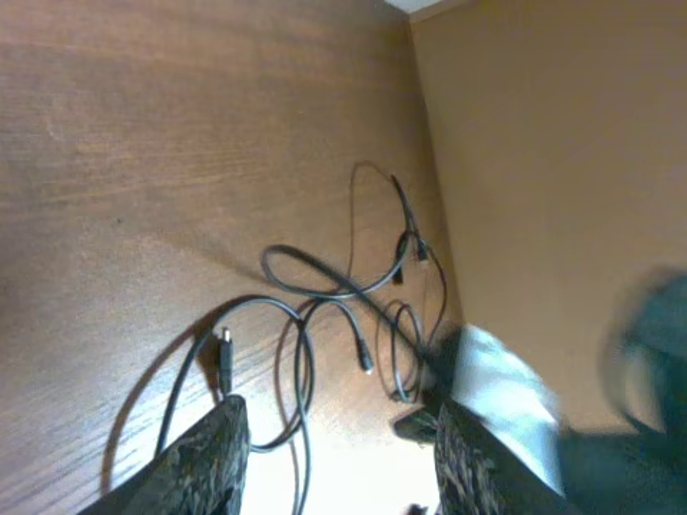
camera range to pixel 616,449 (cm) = 21
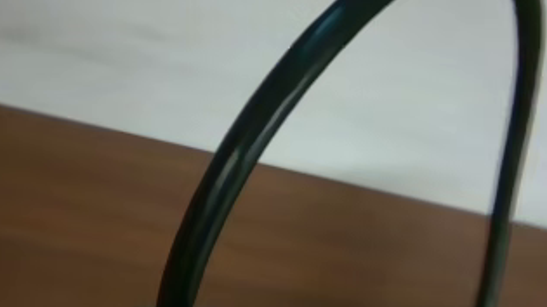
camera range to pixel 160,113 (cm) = 62
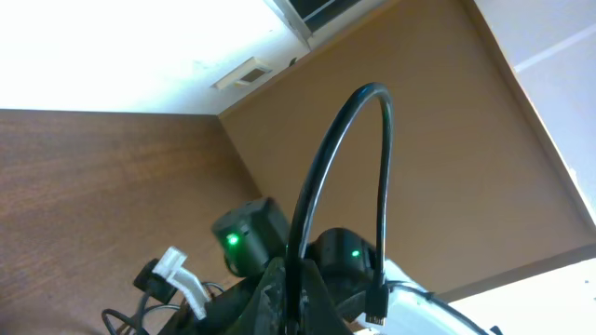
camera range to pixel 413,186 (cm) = 91
